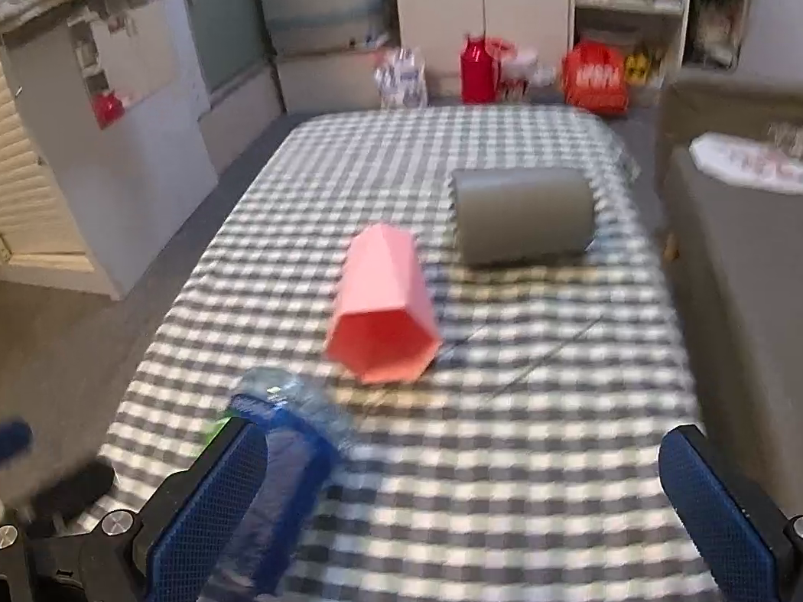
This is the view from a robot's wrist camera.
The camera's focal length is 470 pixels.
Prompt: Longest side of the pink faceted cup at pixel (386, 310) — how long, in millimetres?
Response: 105 millimetres

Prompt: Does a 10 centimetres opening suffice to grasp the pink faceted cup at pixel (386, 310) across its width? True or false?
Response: true

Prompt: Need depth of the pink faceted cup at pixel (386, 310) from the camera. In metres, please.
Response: 0.250 metres

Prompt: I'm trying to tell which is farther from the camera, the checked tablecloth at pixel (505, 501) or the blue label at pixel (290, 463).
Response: the checked tablecloth

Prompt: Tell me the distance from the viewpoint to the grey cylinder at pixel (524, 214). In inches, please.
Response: 12.6 inches

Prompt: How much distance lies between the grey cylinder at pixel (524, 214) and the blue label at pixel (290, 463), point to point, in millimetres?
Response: 216 millimetres

